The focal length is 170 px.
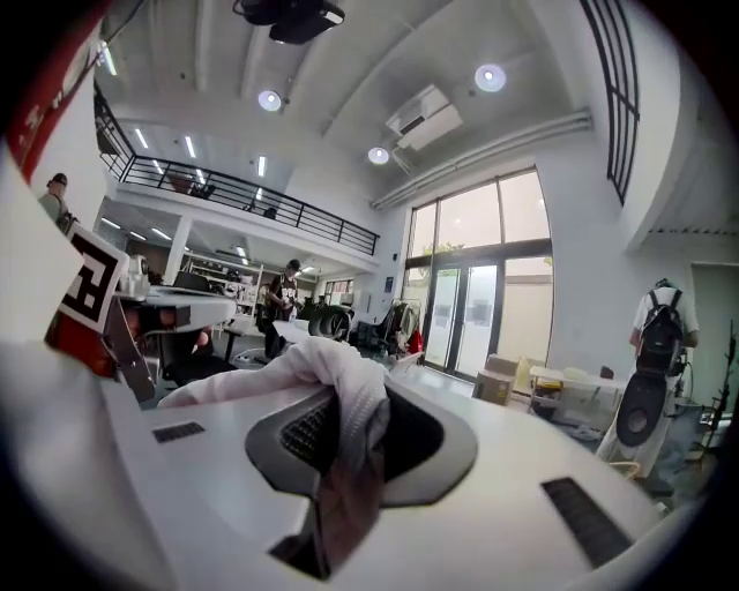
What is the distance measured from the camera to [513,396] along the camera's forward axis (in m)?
2.251

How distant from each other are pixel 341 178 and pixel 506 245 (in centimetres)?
526.7

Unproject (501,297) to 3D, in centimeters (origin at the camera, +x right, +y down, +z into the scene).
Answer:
(259.3, 7.7, 293.4)

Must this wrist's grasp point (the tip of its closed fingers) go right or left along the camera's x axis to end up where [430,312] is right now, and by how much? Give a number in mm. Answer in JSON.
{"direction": "right", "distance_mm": 1536}

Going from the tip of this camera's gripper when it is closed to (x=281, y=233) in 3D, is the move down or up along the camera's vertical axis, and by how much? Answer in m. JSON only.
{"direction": "up", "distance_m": 1.627}

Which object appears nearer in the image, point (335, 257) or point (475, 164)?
point (475, 164)

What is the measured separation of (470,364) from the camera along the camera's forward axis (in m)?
3.207

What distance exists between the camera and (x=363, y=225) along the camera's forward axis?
18.789 feet

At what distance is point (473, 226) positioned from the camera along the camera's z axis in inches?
140.11

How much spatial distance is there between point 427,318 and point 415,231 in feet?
8.738

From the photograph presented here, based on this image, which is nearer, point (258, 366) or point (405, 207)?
point (258, 366)

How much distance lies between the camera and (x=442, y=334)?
12.711 ft

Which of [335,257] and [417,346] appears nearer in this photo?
[417,346]

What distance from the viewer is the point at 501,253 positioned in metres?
2.994

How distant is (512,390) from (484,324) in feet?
4.513

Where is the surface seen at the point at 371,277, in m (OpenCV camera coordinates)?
(0.062, -0.544, 5.970)

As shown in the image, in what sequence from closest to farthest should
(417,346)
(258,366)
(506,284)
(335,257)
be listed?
(258,366)
(506,284)
(417,346)
(335,257)

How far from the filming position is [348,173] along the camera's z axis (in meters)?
5.284

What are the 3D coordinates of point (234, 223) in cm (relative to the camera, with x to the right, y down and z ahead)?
(-331.2, -172.7, 349.2)

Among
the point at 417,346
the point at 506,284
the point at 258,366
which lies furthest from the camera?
the point at 417,346

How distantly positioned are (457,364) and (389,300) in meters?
2.493

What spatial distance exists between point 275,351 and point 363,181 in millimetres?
5921

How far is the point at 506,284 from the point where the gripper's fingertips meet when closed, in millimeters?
3902

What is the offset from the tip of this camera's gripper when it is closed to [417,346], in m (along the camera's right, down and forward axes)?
(1.111, 1.181, 3.724)

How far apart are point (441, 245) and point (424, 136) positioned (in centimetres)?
273.4

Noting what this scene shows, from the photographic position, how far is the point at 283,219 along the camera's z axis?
4584mm

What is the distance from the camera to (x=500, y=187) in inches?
119.84
